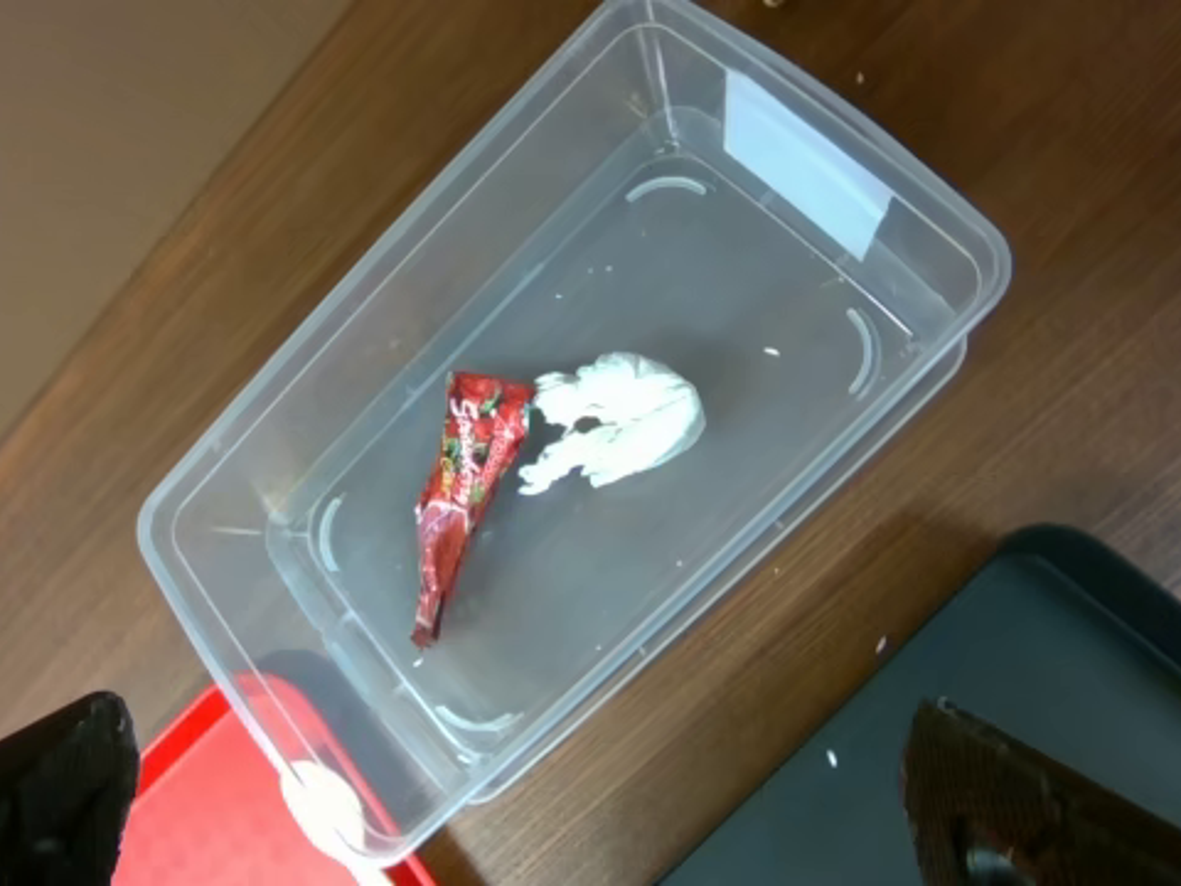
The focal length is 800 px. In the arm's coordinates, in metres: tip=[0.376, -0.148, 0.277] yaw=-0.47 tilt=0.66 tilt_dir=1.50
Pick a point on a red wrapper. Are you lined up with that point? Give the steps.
Red wrapper: at (488, 402)
Spot straight below the gripper: (701, 621)
Offset right in the image ≈ -0.095 m
Offset up in the image ≈ 0.102 m
Image right, in the arm's axes = (cos(yaw), sin(yaw)) = (cos(-0.47), sin(-0.47)) = (0.892, -0.453)
Image up, in the arm's axes = (-sin(yaw), cos(yaw)) = (0.453, 0.892)
Move = offset right × image right + offset up × image up = -0.095 × (0.892, -0.453) + 0.102 × (0.453, 0.892) = (-0.039, 0.134) m
Goal = tip + move = (0.376, -0.148) + (-0.039, 0.134) = (0.337, -0.014) m
Length of the move = √((-0.039)² + 0.134²) = 0.140 m
Lined up (within 0.02 m)? 0.140 ≥ 0.02, so no
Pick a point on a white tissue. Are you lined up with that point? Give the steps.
White tissue: at (626, 392)
Spot straight below the gripper: (701, 621)
Offset right in the image ≈ -0.027 m
Offset up in the image ≈ 0.101 m
Image right, in the arm's axes = (cos(yaw), sin(yaw)) = (cos(-0.47), sin(-0.47)) = (0.892, -0.453)
Image up, in the arm's axes = (-sin(yaw), cos(yaw)) = (0.453, 0.892)
Move = offset right × image right + offset up × image up = -0.027 × (0.892, -0.453) + 0.101 × (0.453, 0.892) = (0.022, 0.102) m
Goal = tip + move = (0.376, -0.148) + (0.022, 0.102) = (0.398, -0.046) m
Length of the move = √(0.022² + 0.102²) = 0.104 m
Lined up (within 0.02 m)? 0.104 ≥ 0.02, so no
